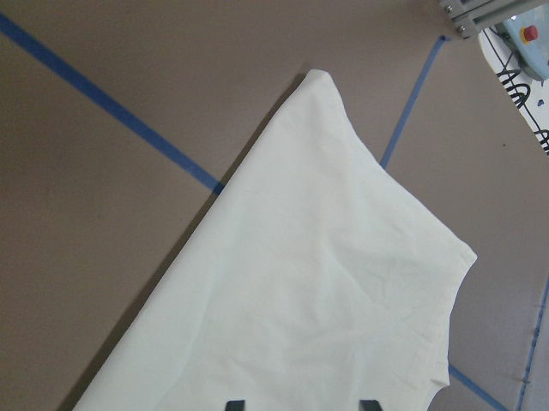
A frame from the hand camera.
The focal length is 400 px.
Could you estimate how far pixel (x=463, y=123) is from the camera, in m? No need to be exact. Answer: It's 0.51m away.
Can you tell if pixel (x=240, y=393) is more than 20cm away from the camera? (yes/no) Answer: Yes.
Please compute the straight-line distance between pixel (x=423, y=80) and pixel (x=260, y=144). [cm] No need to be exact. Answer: Close to 25cm.
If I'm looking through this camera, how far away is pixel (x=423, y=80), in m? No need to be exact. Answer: I'd say 0.47m.
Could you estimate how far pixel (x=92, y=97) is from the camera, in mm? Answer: It's about 260mm away.
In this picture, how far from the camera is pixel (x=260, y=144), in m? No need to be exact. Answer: Pixel (x=260, y=144) sits about 0.33m away.
